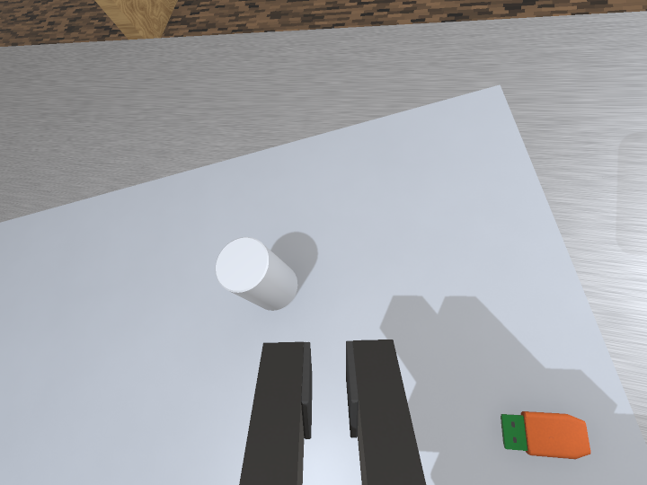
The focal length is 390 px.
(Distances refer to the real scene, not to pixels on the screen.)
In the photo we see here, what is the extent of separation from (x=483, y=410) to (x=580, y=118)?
171 mm

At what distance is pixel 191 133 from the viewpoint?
29.5cm

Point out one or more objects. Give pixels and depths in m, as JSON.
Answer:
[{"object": "plug", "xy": [545, 435], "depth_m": 0.165}, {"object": "cylinder", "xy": [255, 274], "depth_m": 0.186}]

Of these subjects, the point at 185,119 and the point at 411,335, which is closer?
the point at 411,335

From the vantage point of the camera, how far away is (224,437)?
208mm

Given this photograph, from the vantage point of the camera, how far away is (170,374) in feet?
0.750

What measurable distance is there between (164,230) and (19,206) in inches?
5.80

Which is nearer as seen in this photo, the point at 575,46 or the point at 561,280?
the point at 561,280

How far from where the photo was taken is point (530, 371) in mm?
183

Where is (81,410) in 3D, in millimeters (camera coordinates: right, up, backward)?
(-147, -102, -235)

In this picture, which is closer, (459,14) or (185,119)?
(185,119)

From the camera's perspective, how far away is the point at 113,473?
216mm

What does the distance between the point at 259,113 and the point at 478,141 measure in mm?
154

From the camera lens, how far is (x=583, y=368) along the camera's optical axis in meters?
0.178

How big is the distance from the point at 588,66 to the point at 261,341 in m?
0.253

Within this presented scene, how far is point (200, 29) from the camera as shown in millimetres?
1325

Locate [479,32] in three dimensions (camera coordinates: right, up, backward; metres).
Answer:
(0.105, 0.141, -0.260)

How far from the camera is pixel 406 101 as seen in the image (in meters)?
0.255
